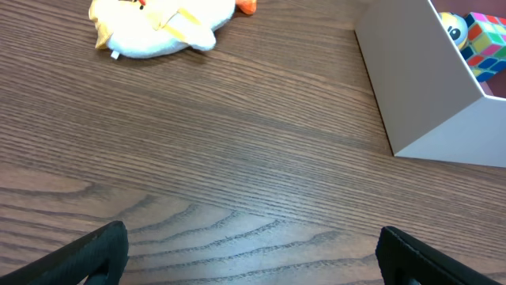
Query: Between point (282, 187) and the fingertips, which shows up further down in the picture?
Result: In the picture, the fingertips appear further down.
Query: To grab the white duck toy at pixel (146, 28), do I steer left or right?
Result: Left.
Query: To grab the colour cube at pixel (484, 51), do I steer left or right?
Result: Right.
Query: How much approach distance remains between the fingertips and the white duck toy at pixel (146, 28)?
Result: The white duck toy at pixel (146, 28): 16.3 cm.
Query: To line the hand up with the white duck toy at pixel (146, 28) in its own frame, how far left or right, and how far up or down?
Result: Move 9.0 cm to the left and 6.5 cm up.
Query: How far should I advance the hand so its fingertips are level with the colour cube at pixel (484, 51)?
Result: Estimated 24.7 cm.
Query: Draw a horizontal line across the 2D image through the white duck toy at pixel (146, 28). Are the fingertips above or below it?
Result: The fingertips appear below the white duck toy at pixel (146, 28) in the 2D image.
